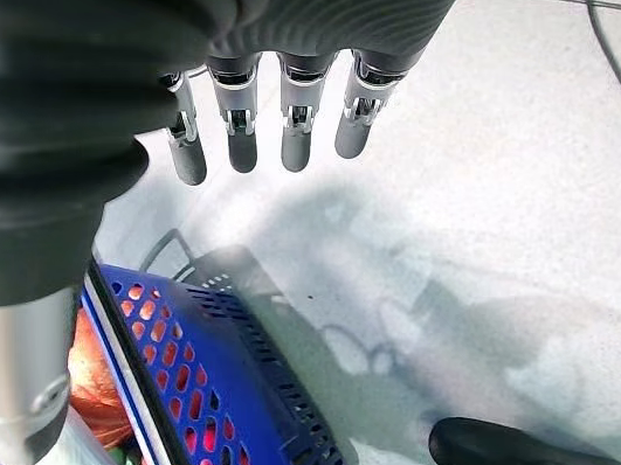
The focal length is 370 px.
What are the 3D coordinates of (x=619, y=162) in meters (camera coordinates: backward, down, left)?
(-0.523, -0.085, -0.383)

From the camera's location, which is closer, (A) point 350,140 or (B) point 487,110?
(A) point 350,140

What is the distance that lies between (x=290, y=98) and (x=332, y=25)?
0.217 ft

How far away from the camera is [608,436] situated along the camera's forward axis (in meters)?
0.46

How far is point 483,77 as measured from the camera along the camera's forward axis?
2.002 ft

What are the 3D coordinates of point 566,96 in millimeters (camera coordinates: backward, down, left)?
(-564, -182, -343)

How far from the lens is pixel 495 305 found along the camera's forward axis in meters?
0.53

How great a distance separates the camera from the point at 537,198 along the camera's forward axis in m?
0.55

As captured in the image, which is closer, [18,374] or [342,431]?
[18,374]

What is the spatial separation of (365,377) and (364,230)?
225 millimetres

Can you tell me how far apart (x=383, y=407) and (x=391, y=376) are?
0.148ft

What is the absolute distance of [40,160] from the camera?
0.05 meters

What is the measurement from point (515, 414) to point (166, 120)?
1.878 feet

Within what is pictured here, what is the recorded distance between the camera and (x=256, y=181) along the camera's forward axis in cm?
69.8

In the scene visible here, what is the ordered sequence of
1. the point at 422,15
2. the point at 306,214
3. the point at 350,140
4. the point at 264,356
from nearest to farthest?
1. the point at 422,15
2. the point at 350,140
3. the point at 264,356
4. the point at 306,214

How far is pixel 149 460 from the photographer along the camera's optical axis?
0.719ft

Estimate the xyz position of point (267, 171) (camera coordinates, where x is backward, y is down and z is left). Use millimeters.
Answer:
(-697, -113, 81)

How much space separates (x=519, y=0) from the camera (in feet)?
2.03

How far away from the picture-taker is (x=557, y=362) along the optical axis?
0.50m

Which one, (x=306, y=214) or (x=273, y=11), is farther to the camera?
(x=306, y=214)

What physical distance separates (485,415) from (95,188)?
22.62 inches

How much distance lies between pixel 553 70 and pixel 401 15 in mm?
609

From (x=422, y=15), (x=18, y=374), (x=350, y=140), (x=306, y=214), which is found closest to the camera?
(x=18, y=374)
